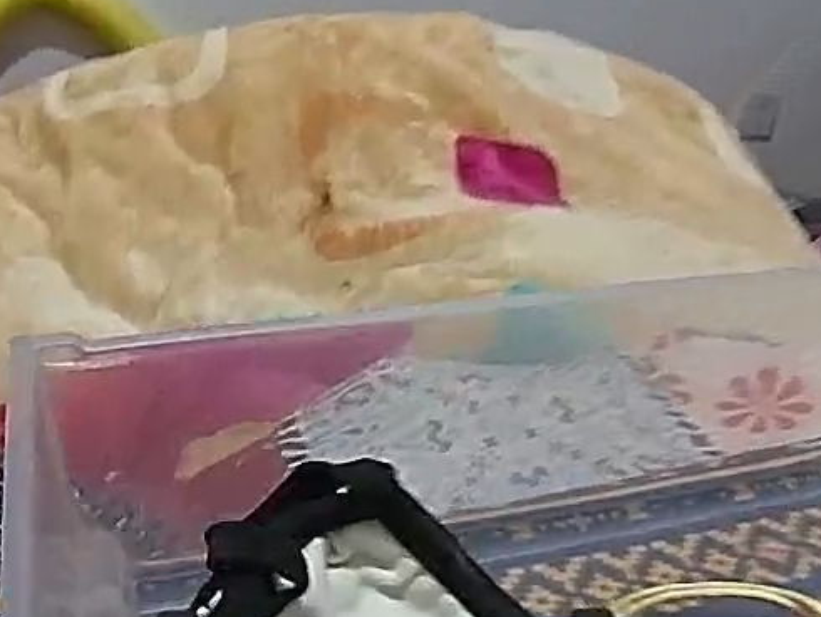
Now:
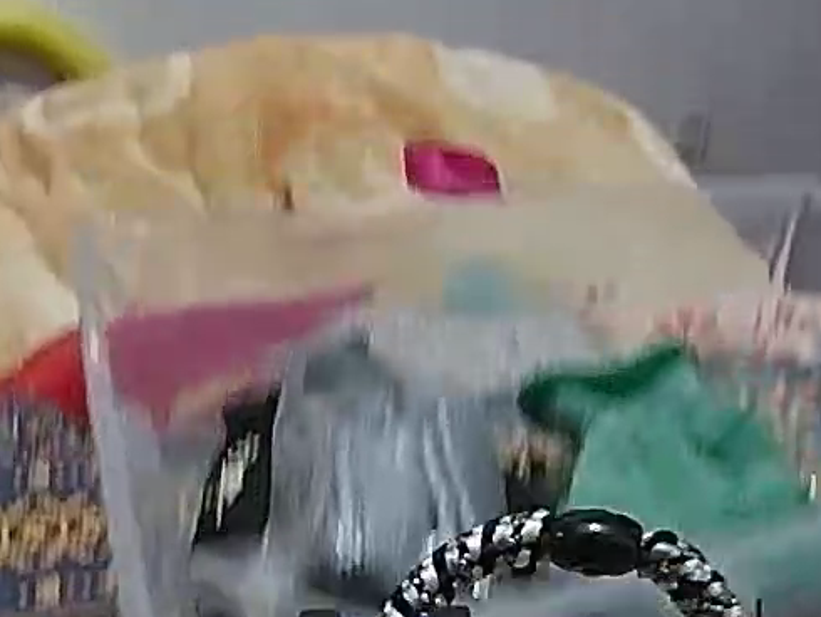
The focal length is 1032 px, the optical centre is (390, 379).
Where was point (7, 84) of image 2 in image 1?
[42, 49]
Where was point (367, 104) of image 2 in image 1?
[416, 94]
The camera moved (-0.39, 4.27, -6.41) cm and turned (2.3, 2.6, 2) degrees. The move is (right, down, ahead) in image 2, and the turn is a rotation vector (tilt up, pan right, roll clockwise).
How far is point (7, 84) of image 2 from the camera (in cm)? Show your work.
Match in image 1: (42, 49)
Lens distortion: too large to triangulate
Depth by eye ~ 146.7 cm
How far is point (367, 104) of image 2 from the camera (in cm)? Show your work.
Match in image 1: (416, 94)
Lens distortion: small
With the camera's turn undone = (416, 94) rotated by (-2.3, -2.6, -2) degrees = (360, 138)
Disparity in y = 138 - 104 = 34 px
Pixels from centre = 138 - 379 = -241 px
Depth = (focal length * move down - pixels from centre * move ahead) / disparity = (1032 * 4.27 - (-241) * (-6.41)) / 34 = (4406.64 - 1544.81) / 34 = 2861.83 / 34 = 84.2 cm
